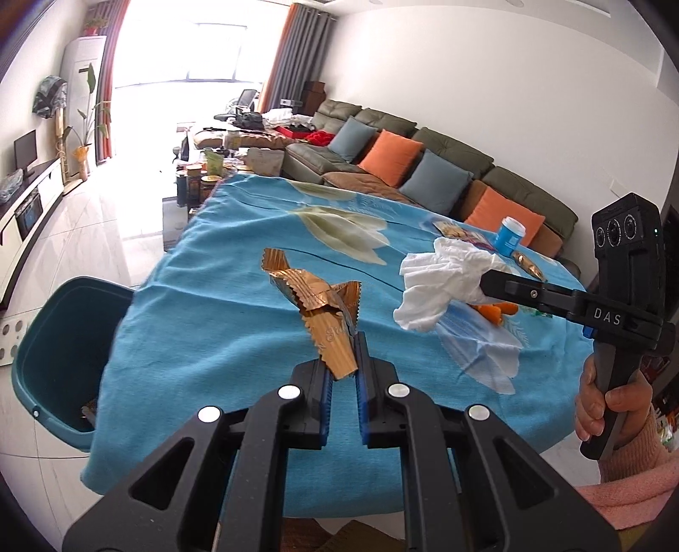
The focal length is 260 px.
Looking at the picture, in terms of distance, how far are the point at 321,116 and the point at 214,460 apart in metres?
3.199

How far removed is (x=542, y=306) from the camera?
0.428 feet

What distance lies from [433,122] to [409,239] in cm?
207.3

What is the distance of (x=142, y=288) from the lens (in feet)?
0.614

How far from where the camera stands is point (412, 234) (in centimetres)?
41.9

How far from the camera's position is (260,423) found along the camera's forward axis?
0.205 feet

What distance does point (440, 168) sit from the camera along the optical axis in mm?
1540

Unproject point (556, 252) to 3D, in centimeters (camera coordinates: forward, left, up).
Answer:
(111.2, -121.4, 12.1)

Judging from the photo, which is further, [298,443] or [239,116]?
[239,116]

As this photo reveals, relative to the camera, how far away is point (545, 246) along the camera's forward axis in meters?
1.135

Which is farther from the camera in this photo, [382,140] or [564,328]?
[382,140]

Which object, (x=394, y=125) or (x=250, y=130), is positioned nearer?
(x=394, y=125)

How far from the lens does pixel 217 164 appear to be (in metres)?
0.984

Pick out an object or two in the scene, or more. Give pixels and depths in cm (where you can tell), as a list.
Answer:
- bench [221,323]: 18.7 cm
- teal bin [55,353]
- gold wrapper [316,306]: 11.0 cm
- white tissue [441,283]: 16.5 cm

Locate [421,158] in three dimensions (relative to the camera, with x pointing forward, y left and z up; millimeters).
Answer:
(1726, -574, 848)

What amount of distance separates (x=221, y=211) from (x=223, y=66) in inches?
195.91

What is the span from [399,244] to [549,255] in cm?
131.7

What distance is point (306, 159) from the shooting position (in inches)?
74.94
